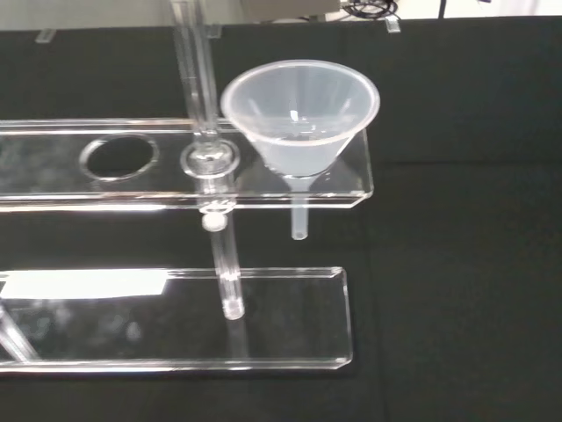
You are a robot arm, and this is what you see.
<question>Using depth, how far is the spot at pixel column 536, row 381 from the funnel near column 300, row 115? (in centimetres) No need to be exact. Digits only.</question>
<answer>28</answer>
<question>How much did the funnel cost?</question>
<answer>Can't tell from the photo</answer>
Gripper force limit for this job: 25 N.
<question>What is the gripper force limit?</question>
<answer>The gripper force limit is 25 N.</answer>
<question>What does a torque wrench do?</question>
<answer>It tightens a bolt or nut to a set torque.</answer>
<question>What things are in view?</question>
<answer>Funnel, clear rack, glass tube, black cloth</answer>
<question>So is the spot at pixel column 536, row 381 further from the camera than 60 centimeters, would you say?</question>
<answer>no</answer>
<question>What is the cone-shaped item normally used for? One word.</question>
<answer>Pouring</answer>
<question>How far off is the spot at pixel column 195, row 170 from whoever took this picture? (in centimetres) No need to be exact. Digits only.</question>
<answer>33</answer>
